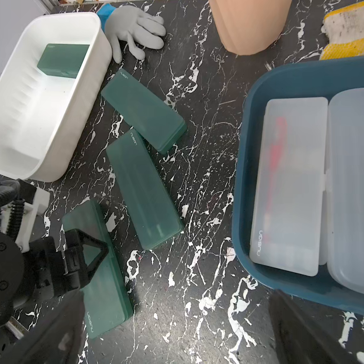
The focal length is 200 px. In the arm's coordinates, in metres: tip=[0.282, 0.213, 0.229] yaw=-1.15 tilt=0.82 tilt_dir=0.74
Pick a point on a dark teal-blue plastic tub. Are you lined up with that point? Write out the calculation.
Dark teal-blue plastic tub: at (244, 189)
Spot straight below the gripper: (226, 269)
Offset right in the image ≈ 0.033 m
Offset up in the image ≈ 0.089 m
Image right, in the arm's axes = (cos(yaw), sin(yaw)) = (cos(-1.15), sin(-1.15)) = (0.408, -0.913)
Image up, in the arm's axes = (-sin(yaw), cos(yaw)) = (0.913, 0.408)
Move = offset right · image right + offset up · image up = 0.033 · (0.408, -0.913) + 0.089 · (0.913, 0.408) = (0.095, 0.006) m
Goal = tip + move = (0.282, 0.213) + (0.095, 0.006) = (0.377, 0.219) m
Length of the move = √(0.095² + 0.006²) = 0.095 m
Lined up (within 0.02 m)? 0.095 ≥ 0.02, so no
